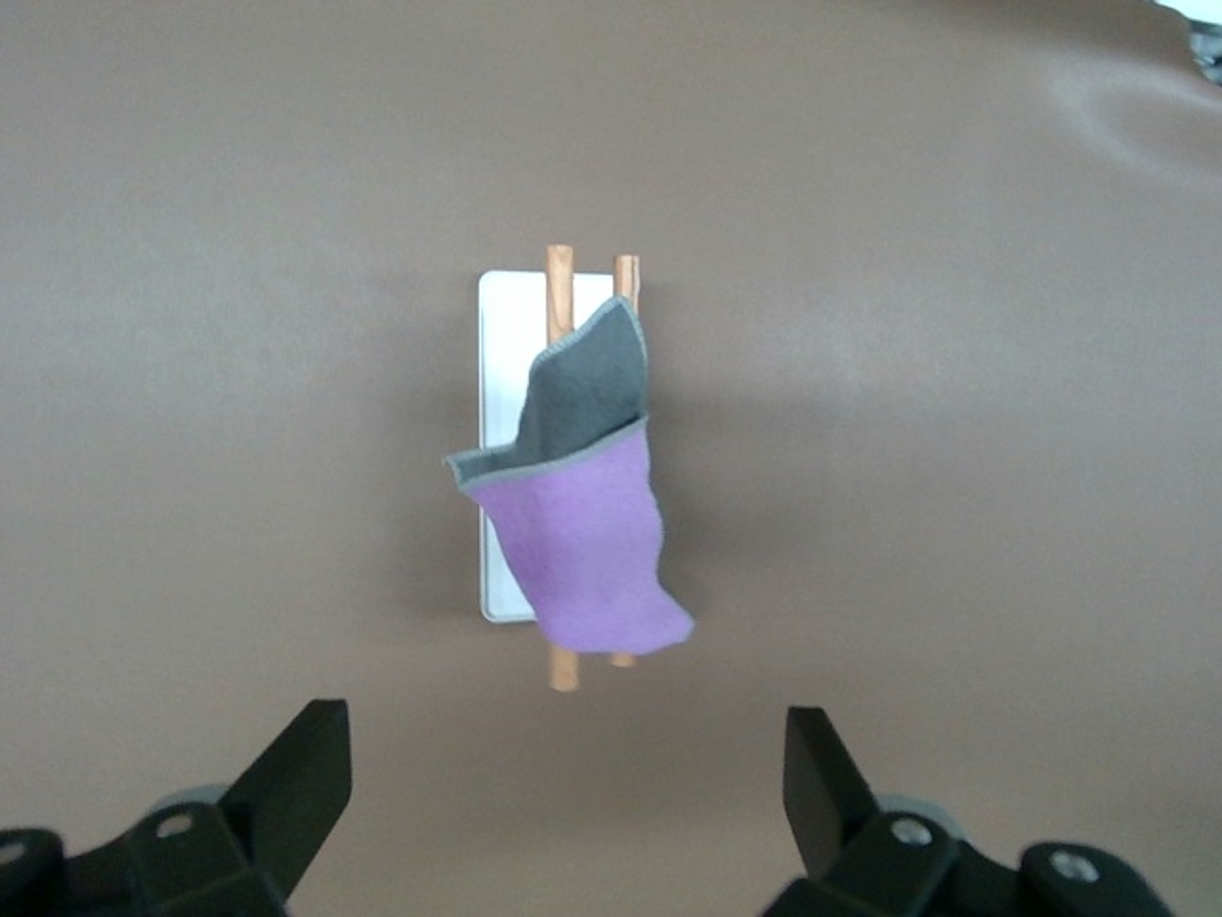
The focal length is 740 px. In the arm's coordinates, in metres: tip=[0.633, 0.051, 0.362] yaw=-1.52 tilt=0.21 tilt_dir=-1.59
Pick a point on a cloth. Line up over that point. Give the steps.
Cloth: at (566, 497)
Where the gripper would land: (502, 531)
Error right in the picture ~ 0.032 m
Error up in the picture ~ 0.023 m
Picture right, in the arm's axes = (cos(yaw), sin(yaw)) = (cos(-1.52), sin(-1.52)) = (0.051, -0.999)
Picture up, in the arm's axes = (-sin(yaw), cos(yaw)) = (0.999, 0.051)
Move = error right * picture right + error up * picture up = 0.032 * (0.051, -0.999) + 0.023 * (0.999, 0.051) = (0.025, -0.031) m
Target = tip + move = (0.633, 0.051) + (0.025, -0.031) = (0.658, 0.020) m
Distance to move = sqrt(0.025**2 + (-0.031)**2) = 0.040 m
Lined up already (within 0.02 m)? 0.040 >= 0.02, so no
